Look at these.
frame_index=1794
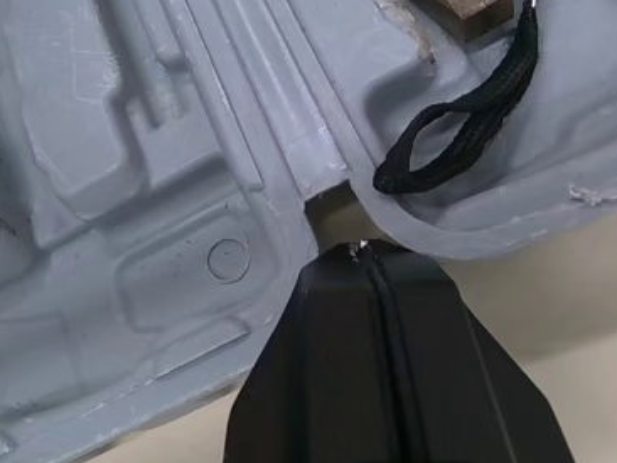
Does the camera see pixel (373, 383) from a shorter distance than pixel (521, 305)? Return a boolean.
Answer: true
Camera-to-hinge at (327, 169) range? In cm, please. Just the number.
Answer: 10.3
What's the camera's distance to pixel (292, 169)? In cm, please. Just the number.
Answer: 10.2
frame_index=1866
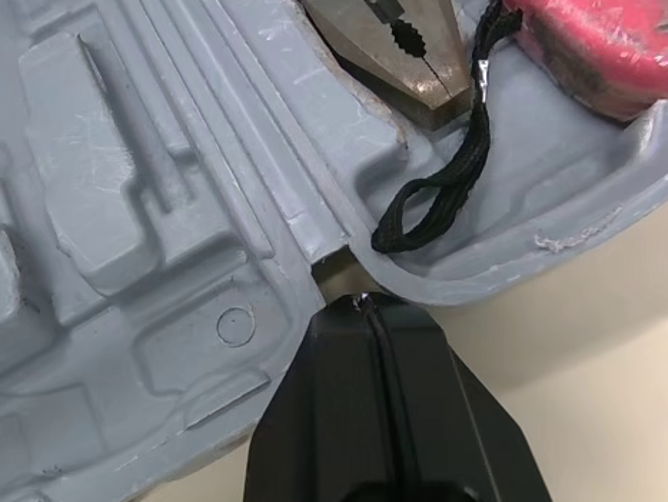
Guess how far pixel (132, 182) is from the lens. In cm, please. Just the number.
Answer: 11.2
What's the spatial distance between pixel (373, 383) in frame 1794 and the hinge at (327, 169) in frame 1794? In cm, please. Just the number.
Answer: 4.4
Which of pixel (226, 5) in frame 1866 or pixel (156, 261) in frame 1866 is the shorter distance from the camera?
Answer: pixel (156, 261) in frame 1866
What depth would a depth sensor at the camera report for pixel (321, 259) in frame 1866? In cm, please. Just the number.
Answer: 10.0
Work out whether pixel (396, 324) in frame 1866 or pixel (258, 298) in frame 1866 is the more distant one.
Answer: pixel (258, 298) in frame 1866
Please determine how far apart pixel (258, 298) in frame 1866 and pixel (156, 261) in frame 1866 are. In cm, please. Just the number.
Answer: 2.1
